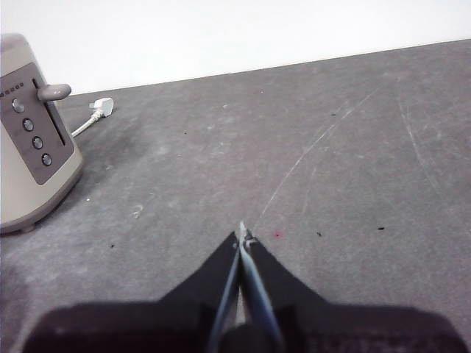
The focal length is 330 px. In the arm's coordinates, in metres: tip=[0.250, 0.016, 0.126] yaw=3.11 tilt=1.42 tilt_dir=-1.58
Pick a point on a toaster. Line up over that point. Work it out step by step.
Toaster: at (41, 157)
Spot straight below the gripper: below the picture
Offset right in the picture: about -0.222 m
Offset up in the picture: about 0.215 m
Picture right, in the arm's axes = (cos(yaw), sin(yaw)) = (cos(3.11), sin(3.11)) = (-1.000, 0.032)
Picture up, in the arm's axes = (-sin(yaw), cos(yaw)) = (-0.032, -1.000)
Move = offset right * picture right + offset up * picture up = -0.222 * (-1.000, 0.032) + 0.215 * (-0.032, -1.000) = (0.215, -0.222) m
Goal = tip + move = (0.250, 0.016) + (0.215, -0.222) = (0.465, -0.206) m
Distance to move = sqrt(0.215^2 + (-0.222)^2) = 0.309 m
Lined up already (within 0.02 m)? 0.309 >= 0.02, so no
